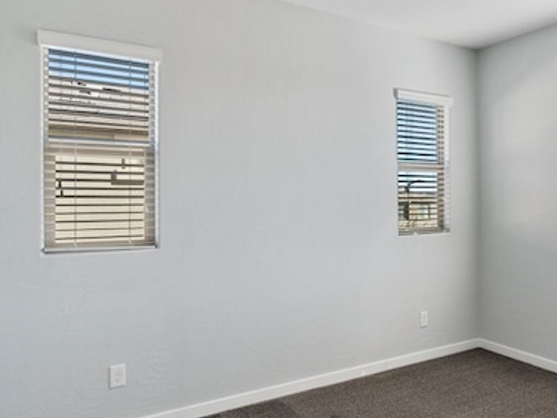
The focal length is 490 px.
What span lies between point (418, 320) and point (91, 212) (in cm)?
265

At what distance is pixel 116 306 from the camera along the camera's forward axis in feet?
9.76

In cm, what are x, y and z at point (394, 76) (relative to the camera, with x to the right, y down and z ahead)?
(95, -108, 390)

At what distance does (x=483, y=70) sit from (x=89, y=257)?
354cm

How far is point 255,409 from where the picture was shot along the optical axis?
10.7 feet

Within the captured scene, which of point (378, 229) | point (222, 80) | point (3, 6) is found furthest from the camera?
point (378, 229)

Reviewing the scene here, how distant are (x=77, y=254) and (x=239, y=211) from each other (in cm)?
96

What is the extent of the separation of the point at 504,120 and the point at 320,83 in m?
1.73

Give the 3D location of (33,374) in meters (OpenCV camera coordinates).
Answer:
(-1.28, 0.87, 2.80)

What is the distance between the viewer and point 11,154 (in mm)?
2769

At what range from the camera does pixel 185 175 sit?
3131mm

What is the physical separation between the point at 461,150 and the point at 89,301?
3.17 metres

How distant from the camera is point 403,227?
13.2 ft

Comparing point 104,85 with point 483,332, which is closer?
point 104,85

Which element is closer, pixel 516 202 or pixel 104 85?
pixel 104 85

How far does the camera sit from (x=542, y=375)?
357cm

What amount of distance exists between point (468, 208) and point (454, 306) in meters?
0.90

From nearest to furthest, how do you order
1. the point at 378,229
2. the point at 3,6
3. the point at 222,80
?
the point at 3,6, the point at 222,80, the point at 378,229

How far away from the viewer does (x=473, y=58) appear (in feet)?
14.1

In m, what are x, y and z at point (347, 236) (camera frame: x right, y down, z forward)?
(0.53, 0.21, 3.70)

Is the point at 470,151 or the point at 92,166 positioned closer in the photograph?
the point at 92,166

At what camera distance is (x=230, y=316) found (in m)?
3.28

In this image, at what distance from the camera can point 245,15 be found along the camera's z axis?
3314 mm
